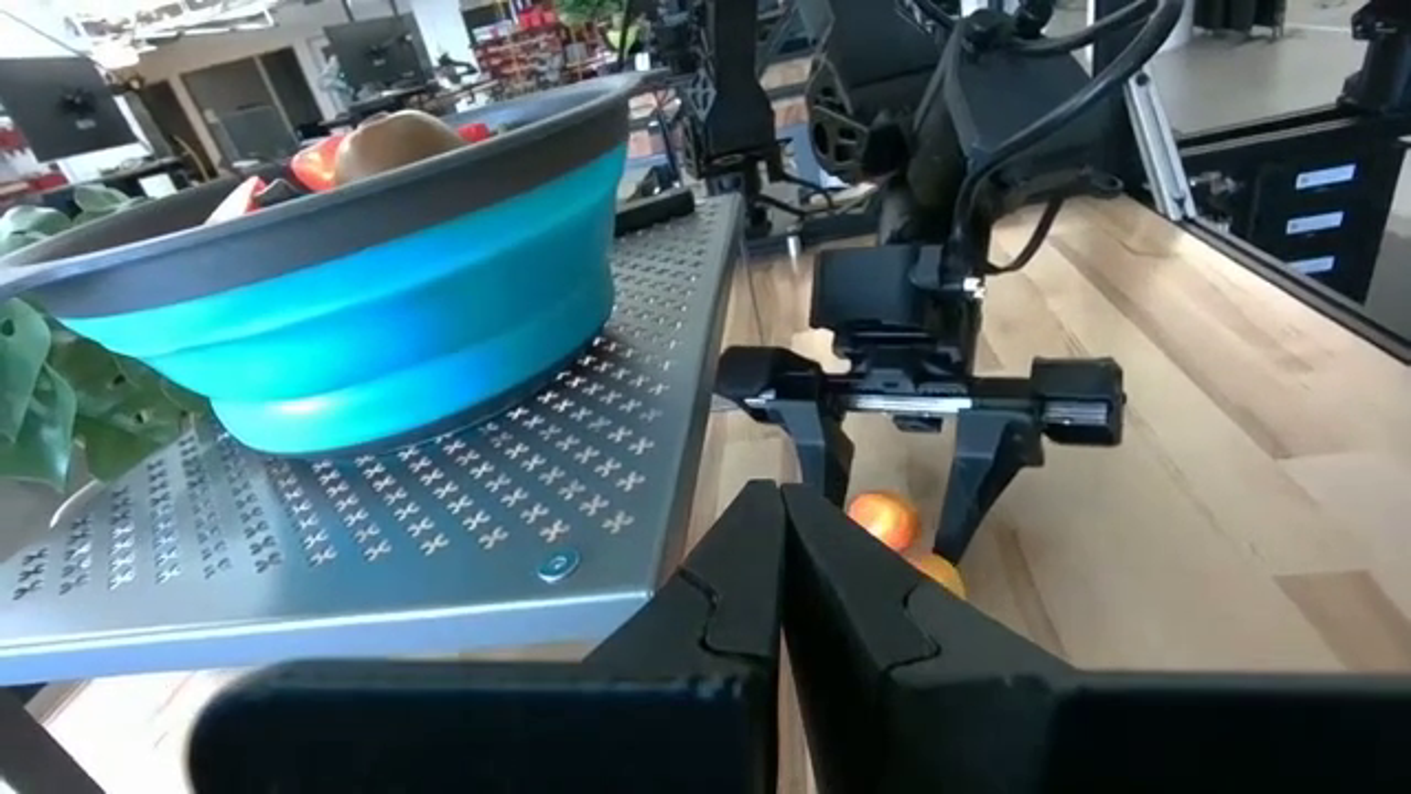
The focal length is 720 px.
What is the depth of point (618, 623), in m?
0.15
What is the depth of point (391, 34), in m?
3.83
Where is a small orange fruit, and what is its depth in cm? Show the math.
Position in the image: (878, 508)
Edge pixels: (859, 494), (915, 537)
Size in pixels = √((915 − 859)² + (537 − 494)²) = 71 px
Real size ≈ 3.3 cm
Depth = focal length × real size ÷ size in pixels = 720 × 3.3 ÷ 71 = 33.5 cm
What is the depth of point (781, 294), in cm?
66.3
